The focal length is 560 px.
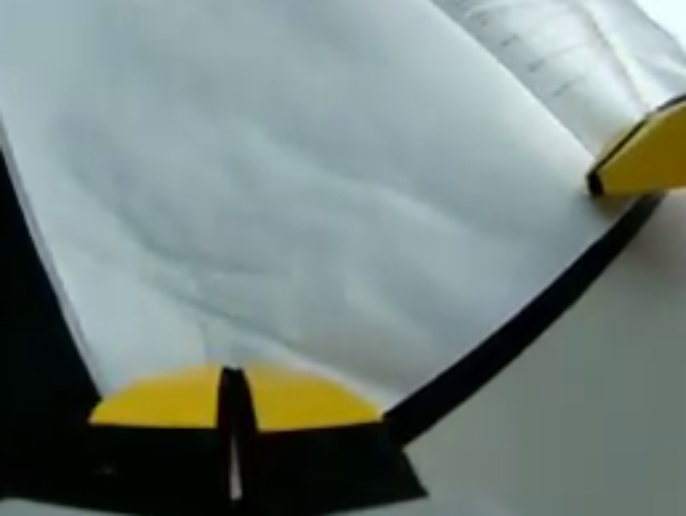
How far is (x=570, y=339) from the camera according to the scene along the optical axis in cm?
16.6

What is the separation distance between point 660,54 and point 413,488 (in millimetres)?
288

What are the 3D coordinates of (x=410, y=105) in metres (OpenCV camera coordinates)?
(0.025, -0.053, 0.194)

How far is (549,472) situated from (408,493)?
0.284 ft

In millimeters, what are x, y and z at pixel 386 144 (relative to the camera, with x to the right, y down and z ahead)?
(15, -36, 181)

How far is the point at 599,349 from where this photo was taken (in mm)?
166

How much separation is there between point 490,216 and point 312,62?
0.085m

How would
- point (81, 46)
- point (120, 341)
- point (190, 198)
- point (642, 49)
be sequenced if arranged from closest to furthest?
point (120, 341) < point (190, 198) < point (81, 46) < point (642, 49)

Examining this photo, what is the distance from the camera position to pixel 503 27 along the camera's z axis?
23.5cm

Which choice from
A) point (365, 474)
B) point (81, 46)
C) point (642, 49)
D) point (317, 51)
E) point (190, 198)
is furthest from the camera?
point (642, 49)

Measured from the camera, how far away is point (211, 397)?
9.5 centimetres

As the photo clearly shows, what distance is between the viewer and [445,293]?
0.159 metres

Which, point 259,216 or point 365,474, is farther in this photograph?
point 259,216

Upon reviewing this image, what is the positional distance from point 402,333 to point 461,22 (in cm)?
14.9

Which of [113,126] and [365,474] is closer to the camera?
[365,474]

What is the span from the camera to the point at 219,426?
0.090 meters

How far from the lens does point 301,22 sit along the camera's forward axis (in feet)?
0.677

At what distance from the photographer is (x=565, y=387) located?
15.6cm

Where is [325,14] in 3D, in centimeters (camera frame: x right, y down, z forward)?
(-0.5, -9.7, 21.1)

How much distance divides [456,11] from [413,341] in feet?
0.515

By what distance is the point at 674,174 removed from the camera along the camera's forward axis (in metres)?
0.162

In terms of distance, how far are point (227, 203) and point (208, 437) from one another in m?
0.086

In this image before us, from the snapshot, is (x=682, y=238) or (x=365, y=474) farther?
(x=682, y=238)
